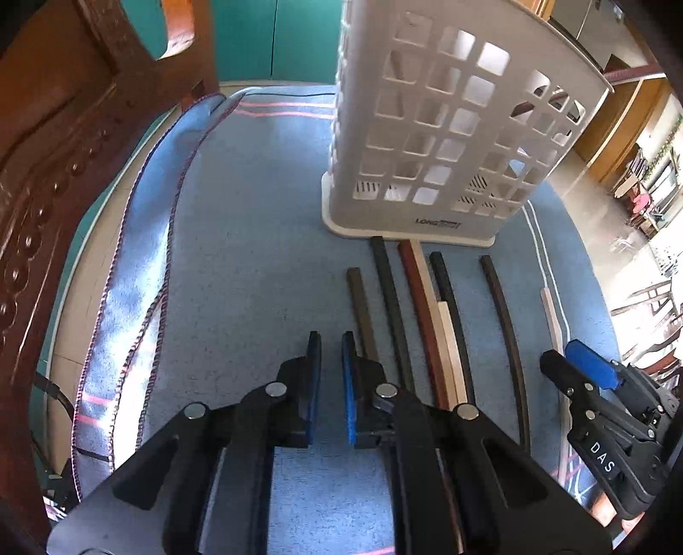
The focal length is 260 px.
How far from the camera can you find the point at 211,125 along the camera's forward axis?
174 mm

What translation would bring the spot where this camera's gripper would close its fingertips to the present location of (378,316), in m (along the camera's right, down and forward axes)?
(0.026, -0.013, 0.009)

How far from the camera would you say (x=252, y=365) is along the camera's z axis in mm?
116

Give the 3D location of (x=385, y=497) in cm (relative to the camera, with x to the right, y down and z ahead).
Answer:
(2.7, 10.7, 9.2)

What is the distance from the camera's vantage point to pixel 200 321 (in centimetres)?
11.8

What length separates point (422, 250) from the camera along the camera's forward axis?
0.165 metres

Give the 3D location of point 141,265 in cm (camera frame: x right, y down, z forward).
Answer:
(-10.9, -0.6, 12.4)

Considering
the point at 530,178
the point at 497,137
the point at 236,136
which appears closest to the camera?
the point at 497,137

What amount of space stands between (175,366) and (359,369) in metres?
0.085

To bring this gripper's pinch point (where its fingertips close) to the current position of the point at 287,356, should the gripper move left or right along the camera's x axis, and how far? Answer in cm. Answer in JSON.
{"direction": "left", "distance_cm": 2.0}

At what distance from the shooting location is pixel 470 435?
0.056 metres

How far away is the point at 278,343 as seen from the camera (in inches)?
4.86

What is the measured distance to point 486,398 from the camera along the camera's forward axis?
0.120 metres

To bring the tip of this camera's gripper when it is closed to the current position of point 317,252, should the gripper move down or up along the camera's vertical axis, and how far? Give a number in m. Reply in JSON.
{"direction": "up", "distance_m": 0.048}

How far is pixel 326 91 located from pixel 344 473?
12.21 inches

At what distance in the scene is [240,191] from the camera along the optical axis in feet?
0.521

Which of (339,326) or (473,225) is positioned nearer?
(339,326)

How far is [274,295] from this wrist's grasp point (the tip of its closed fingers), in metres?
0.038

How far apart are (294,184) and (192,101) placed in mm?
123

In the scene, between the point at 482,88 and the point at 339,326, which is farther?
the point at 339,326

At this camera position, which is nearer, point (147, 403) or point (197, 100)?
point (147, 403)

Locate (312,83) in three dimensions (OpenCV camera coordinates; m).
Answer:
(-0.096, -1.040, 1.139)

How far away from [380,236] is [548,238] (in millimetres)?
177

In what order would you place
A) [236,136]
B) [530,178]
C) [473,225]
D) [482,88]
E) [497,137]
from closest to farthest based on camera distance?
[482,88], [497,137], [530,178], [473,225], [236,136]

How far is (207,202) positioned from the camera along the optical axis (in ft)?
0.482

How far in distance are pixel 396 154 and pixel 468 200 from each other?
0.058 metres
